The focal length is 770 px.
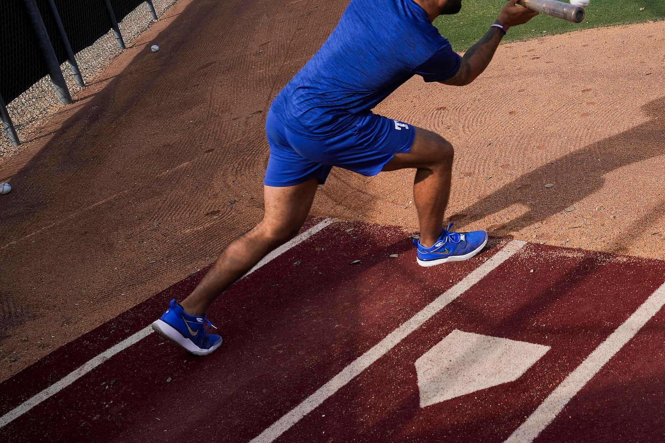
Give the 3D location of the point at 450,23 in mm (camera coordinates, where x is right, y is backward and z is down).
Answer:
(1690, -11009, -2812)

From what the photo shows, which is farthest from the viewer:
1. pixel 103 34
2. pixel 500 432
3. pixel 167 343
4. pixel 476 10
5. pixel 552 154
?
pixel 103 34

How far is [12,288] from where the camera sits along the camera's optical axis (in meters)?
6.39

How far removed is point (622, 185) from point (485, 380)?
2.40 m

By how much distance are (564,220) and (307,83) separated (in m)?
2.19

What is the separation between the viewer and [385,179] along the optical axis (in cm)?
682

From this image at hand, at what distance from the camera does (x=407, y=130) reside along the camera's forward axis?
463 cm

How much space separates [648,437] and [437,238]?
2113 millimetres

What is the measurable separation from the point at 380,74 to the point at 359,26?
28 cm

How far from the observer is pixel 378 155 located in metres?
4.54

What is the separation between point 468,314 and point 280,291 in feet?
4.68

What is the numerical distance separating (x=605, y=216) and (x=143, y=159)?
17.2ft

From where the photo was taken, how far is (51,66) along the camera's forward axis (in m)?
11.3

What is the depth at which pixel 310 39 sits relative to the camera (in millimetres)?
11943

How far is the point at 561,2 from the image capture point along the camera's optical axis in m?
4.39

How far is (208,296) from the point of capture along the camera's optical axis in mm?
4766

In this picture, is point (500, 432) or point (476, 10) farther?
point (476, 10)

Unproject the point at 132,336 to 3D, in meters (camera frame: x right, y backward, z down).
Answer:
(-1.37, -5.29, 0.79)

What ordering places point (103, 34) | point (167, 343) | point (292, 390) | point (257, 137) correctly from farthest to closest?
point (103, 34), point (257, 137), point (167, 343), point (292, 390)

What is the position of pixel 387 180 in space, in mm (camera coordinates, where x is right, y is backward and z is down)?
(492, -6801, -366)

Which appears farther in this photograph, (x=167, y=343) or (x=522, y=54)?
(x=522, y=54)

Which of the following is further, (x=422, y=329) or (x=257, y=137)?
(x=257, y=137)

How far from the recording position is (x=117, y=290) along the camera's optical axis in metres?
6.00
